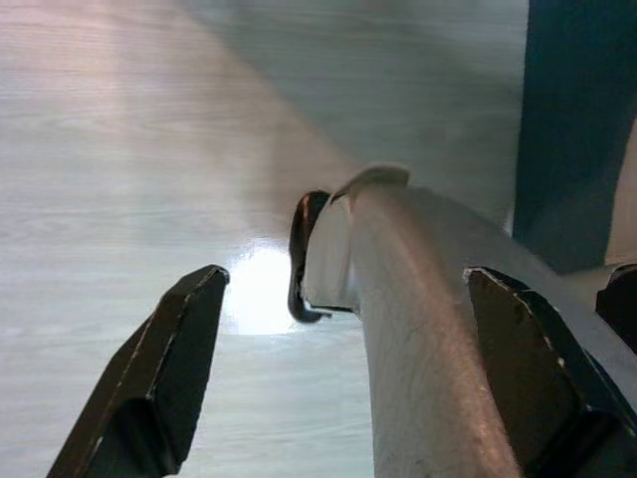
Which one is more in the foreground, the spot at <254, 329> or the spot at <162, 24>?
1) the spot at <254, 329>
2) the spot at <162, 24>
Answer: 2) the spot at <162, 24>
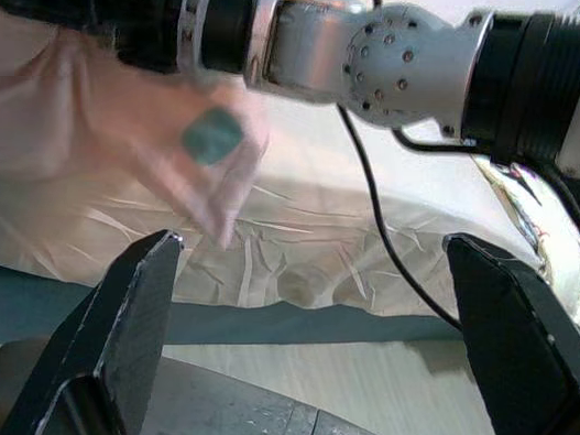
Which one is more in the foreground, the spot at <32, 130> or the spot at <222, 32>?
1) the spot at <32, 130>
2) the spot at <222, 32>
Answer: 2) the spot at <222, 32>
